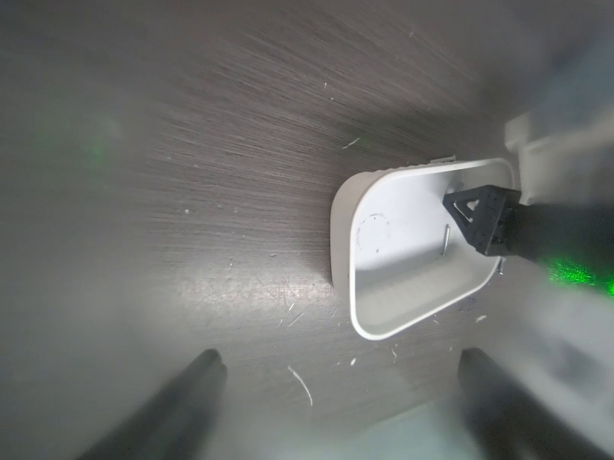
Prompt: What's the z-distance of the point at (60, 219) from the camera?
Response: 187 millimetres

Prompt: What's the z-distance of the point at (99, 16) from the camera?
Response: 165 millimetres

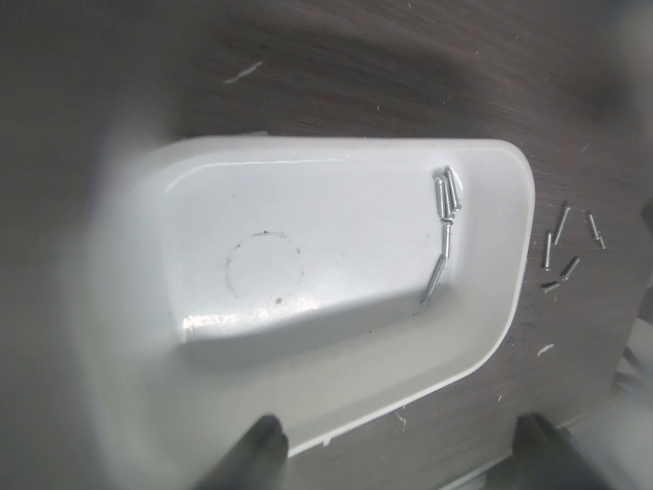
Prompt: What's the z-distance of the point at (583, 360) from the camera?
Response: 440 millimetres

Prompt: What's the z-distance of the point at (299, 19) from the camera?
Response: 191 millimetres

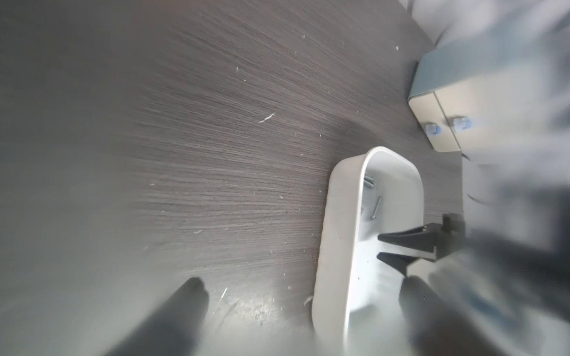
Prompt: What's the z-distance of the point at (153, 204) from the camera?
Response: 191 millimetres

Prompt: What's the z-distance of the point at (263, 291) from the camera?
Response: 247 millimetres

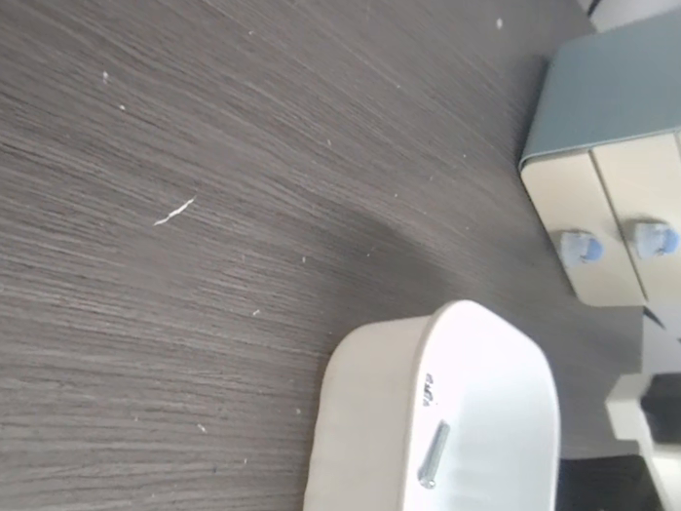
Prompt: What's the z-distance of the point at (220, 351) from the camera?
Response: 280 millimetres

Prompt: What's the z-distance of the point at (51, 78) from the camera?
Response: 225 millimetres

